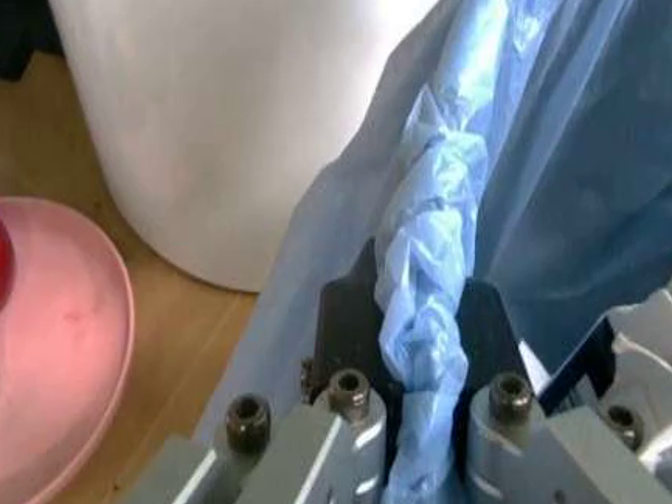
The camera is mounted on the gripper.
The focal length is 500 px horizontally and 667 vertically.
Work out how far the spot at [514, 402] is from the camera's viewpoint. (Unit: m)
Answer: The camera is separated from the spot at [514, 402] by 0.089 m.
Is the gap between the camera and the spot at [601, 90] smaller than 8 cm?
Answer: no
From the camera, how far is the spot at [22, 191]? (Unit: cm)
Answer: The depth of the spot at [22, 191] is 48.6 cm.
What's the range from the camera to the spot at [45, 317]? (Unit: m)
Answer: In this image, the depth of the spot at [45, 317] is roughly 0.429 m.
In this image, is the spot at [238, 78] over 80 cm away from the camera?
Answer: no
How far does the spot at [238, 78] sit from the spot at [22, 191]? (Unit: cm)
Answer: The vector from the spot at [22, 191] to the spot at [238, 78] has a length of 29.4 cm.
